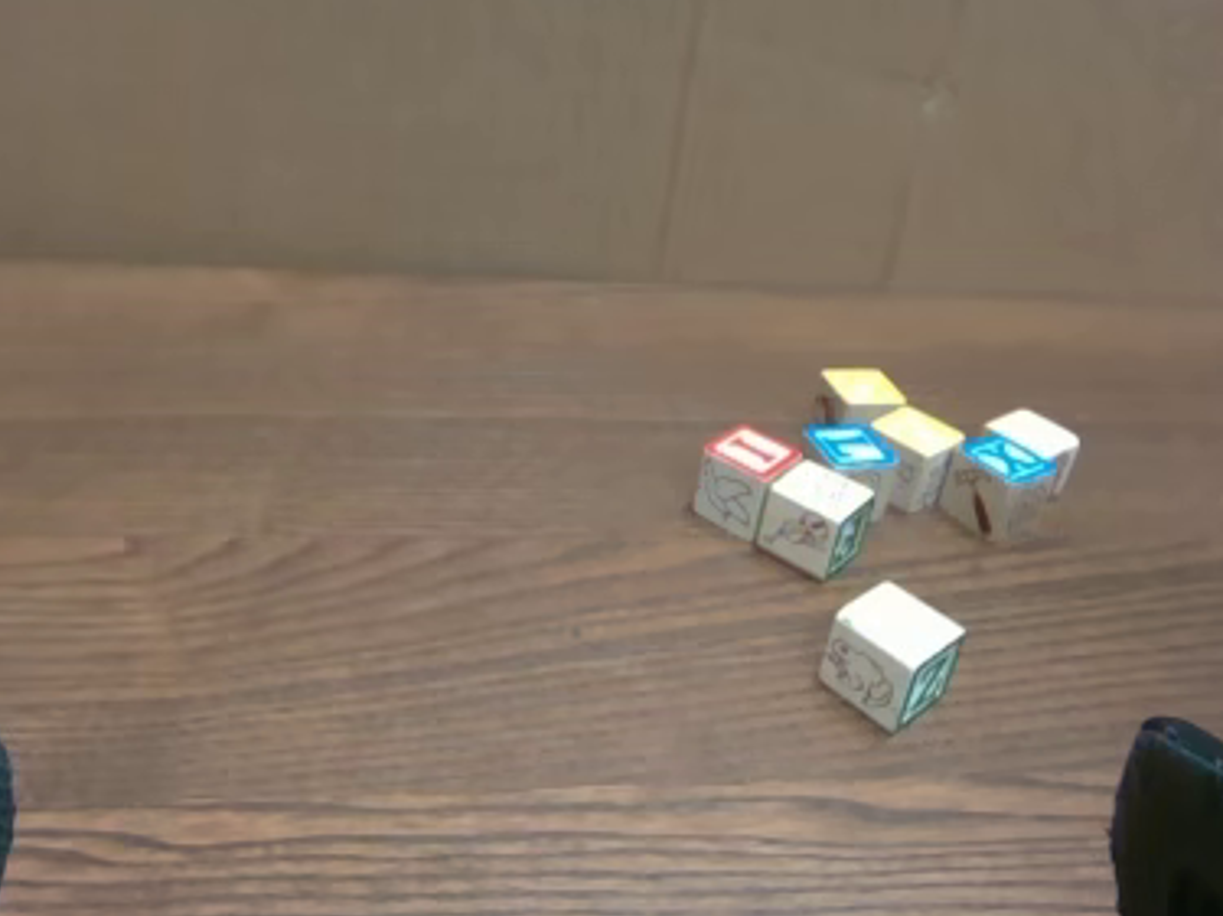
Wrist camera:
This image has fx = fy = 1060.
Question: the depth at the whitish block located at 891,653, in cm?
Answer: approximately 32.7 centimetres

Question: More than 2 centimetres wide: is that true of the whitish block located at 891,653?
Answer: yes

